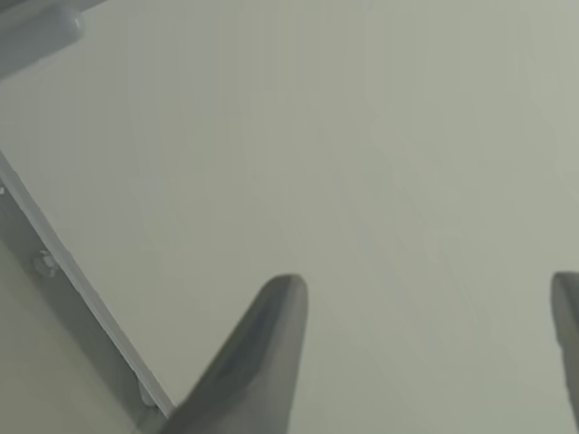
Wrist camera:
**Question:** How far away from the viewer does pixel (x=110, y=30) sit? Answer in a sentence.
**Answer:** Pixel (x=110, y=30) lies at roughly 694 millimetres from the camera.

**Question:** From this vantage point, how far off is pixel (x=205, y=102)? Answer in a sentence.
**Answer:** Seen from the camera, pixel (x=205, y=102) lies at a depth of 705 millimetres.

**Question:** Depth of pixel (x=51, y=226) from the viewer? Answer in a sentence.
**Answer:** Pixel (x=51, y=226) is at a depth of 802 millimetres.

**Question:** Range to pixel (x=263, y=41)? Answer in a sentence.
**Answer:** The camera sees pixel (x=263, y=41) at a depth of 666 millimetres.

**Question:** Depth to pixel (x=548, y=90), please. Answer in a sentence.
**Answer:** Pixel (x=548, y=90) is at a depth of 621 millimetres.

